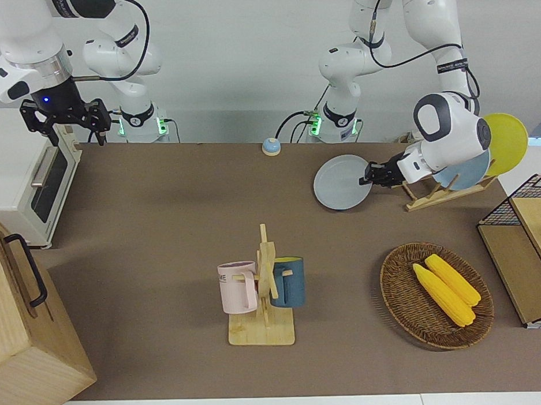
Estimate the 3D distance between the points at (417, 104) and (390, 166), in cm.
17.4
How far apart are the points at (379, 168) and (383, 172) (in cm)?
1.8
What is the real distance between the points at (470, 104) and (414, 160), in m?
0.183
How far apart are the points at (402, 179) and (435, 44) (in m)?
0.335
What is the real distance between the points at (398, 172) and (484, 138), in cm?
20.9
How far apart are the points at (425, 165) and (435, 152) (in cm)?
4.2
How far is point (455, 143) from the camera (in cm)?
80.7
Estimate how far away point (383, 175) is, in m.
0.997
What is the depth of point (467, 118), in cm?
79.4
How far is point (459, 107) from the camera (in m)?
0.812
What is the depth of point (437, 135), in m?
0.828
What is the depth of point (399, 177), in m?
0.956
